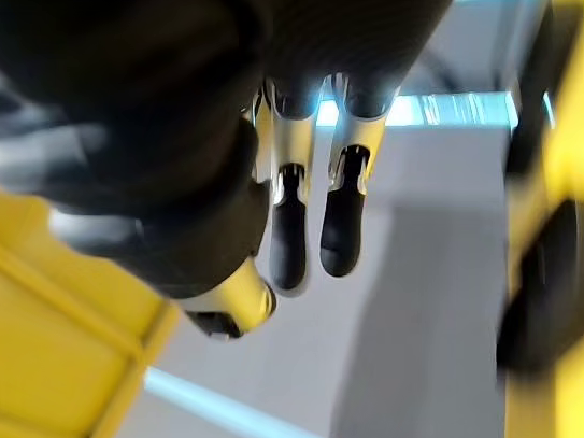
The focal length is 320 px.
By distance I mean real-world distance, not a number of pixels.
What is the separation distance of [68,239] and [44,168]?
0.076 ft

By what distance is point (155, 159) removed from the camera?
0.060 m

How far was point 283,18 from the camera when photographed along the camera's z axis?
84mm

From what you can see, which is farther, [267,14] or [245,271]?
[245,271]

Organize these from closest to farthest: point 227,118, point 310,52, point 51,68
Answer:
point 51,68, point 227,118, point 310,52

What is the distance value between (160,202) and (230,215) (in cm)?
1.8

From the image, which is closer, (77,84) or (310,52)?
(77,84)

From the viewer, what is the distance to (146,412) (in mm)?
899

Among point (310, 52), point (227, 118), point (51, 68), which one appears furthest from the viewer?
point (310, 52)

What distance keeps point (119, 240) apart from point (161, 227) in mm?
11

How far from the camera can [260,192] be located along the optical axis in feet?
0.327

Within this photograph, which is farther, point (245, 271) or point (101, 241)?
point (245, 271)

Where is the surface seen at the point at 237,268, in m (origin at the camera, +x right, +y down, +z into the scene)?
(-0.017, 0.015, 0.095)

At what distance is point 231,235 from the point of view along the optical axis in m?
0.086

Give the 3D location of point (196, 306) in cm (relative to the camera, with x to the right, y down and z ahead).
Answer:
(-2.9, 2.6, 9.6)

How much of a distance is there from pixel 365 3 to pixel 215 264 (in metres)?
0.075

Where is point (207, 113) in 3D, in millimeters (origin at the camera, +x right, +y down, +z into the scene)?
(-16, -20, 61)

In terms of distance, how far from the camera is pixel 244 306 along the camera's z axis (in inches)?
3.99

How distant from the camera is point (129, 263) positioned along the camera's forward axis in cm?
7.8

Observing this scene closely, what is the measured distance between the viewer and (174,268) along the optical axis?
81 mm

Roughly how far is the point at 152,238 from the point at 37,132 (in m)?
0.030

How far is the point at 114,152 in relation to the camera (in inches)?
2.21
